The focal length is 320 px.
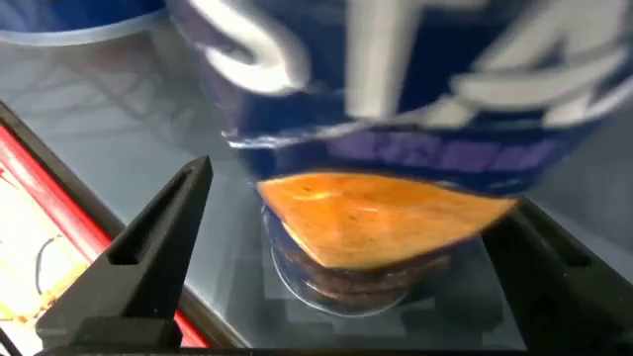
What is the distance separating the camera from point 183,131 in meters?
0.173

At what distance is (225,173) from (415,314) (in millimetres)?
106

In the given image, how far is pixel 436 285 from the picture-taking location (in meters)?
0.131

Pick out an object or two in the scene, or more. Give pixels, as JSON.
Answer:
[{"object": "orange box", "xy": [41, 227]}]

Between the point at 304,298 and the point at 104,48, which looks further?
the point at 104,48

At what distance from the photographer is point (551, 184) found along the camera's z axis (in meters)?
0.163

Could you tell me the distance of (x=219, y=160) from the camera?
0.534ft

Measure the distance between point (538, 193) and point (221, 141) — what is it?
0.160 meters

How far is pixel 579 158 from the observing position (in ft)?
0.563

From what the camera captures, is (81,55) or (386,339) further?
(81,55)

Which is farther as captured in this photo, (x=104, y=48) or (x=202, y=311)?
(x=104, y=48)

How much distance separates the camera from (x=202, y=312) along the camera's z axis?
0.136 m

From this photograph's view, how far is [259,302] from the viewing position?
0.134 metres

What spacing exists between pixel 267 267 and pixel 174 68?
0.133 metres

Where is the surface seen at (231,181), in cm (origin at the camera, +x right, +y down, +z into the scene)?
(-4.1, 0.2, 16.0)

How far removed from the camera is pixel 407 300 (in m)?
0.129

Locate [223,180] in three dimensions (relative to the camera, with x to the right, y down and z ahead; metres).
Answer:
(-0.045, 0.001, 0.160)
